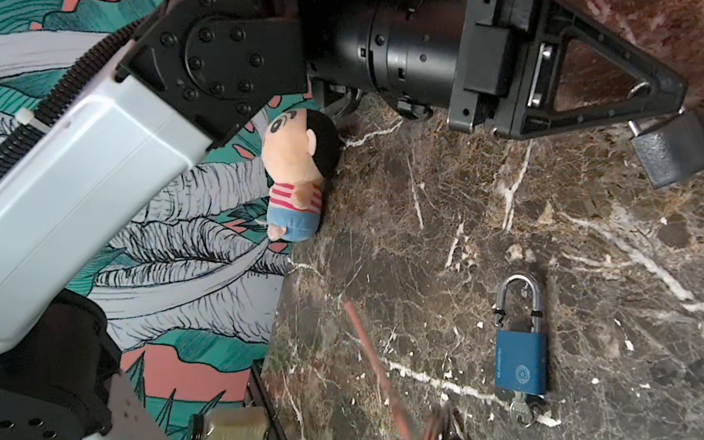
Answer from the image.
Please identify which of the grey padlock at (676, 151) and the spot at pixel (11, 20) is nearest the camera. Looks like the grey padlock at (676, 151).
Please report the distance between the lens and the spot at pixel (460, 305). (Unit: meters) 0.348m, roughly.
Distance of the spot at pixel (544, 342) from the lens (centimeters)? 26.2cm.
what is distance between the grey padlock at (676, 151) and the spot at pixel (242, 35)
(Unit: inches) I'd say 8.7in.
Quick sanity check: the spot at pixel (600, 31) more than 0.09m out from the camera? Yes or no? yes
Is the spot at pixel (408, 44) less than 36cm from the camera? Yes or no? yes
